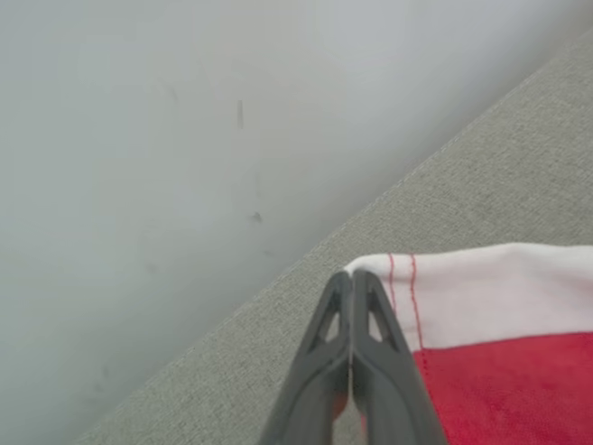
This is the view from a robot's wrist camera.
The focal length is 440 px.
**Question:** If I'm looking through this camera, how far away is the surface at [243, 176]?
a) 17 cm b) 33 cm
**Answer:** b) 33 cm

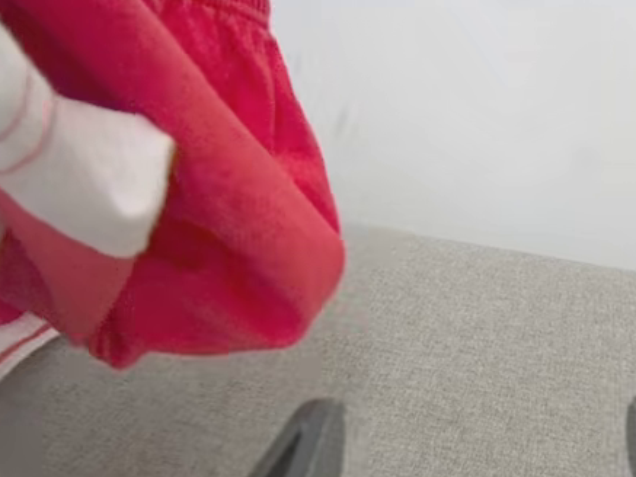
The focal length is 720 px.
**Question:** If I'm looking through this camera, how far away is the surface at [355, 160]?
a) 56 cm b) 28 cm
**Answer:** a) 56 cm

